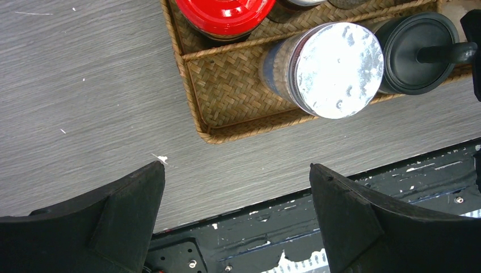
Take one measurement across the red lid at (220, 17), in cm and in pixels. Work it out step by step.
Real size ≈ 4.8 cm
Edge pixels: (186, 17), (265, 17)
Size in the image = 265 − 186 = 79 px
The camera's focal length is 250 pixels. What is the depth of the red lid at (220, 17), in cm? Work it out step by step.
Distance = focal length × real size / size in the image = 250 × 4.8 / 79 = 15.2 cm
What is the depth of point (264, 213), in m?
0.342
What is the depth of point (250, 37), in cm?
27.6
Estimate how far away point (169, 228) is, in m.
0.341
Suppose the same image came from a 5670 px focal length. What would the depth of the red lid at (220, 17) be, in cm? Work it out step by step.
Distance = focal length × real size / size in the image = 5670 × 4.8 / 79 = 344.5 cm
